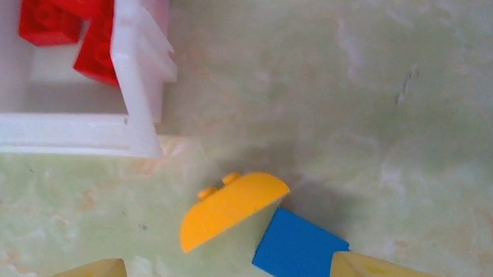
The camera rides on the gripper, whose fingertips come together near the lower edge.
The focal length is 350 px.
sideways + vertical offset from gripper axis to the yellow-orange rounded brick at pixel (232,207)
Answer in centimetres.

right: 0.4, then down: 3.6

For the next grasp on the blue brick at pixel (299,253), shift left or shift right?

right

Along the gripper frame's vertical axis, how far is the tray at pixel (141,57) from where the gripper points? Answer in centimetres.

up: 3.8

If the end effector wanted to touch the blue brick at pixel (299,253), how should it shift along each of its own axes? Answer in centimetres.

right: 3.7, then down: 5.1, then forward: 6.1

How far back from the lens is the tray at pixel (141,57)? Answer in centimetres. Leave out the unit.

16.4

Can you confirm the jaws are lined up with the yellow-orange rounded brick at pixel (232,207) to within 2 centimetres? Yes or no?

No

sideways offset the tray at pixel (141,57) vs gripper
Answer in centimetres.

left: 4.0

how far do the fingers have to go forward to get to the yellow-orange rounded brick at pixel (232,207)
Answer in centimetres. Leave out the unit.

7.7

